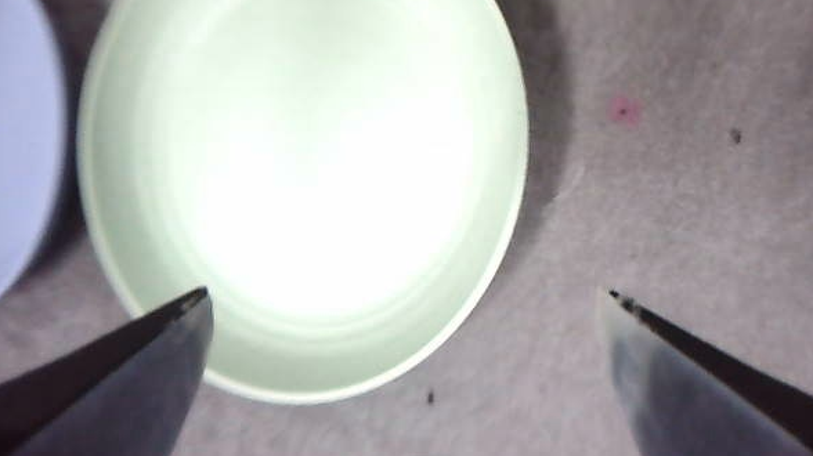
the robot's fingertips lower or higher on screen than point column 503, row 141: lower
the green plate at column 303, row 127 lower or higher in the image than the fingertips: higher
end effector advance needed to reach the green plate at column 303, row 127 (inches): 5.7
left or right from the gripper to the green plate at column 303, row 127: left
